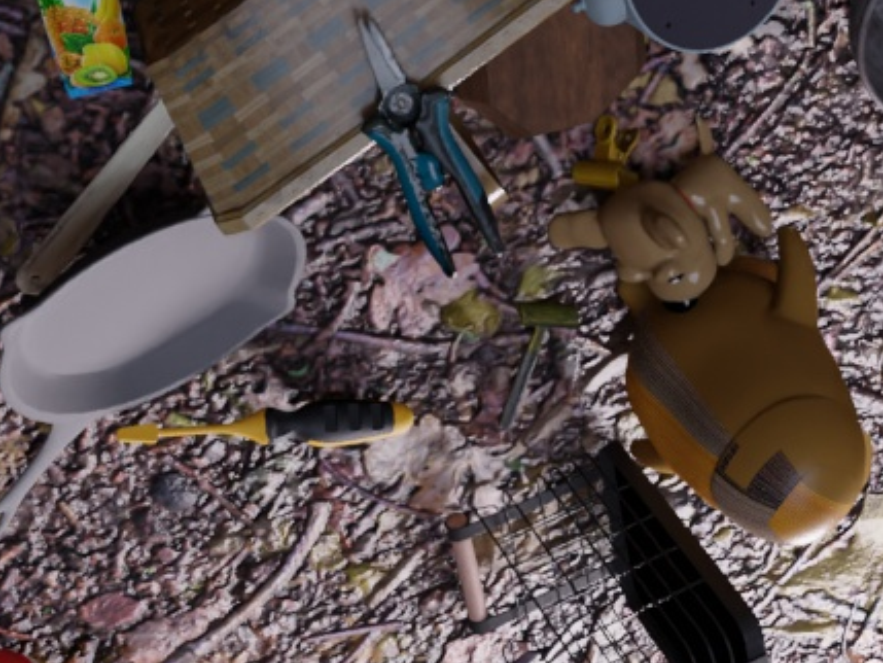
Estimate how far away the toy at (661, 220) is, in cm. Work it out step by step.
Opposite edges: (559, 249), (723, 159)
True size across the line of sight ≈ 12.0 cm
Size in pixels = √((723 - 559)² + (249 - 159)²) = 187 px
Focal length ≈ 1890 px
Depth = focal length · true size / size in pixels = 1890 · 12.0 / 187 = 121.3 cm
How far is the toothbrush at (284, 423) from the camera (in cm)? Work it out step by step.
Opposite edges: (124, 427), (413, 425)
True size across the line of sight ≈ 18.6 cm
Size in pixels = √((413 - 124)² + (427 - 425)²) = 289 px
Depth = focal length · true size / size in pixels = 1890 · 18.6 / 289 = 121.6 cm
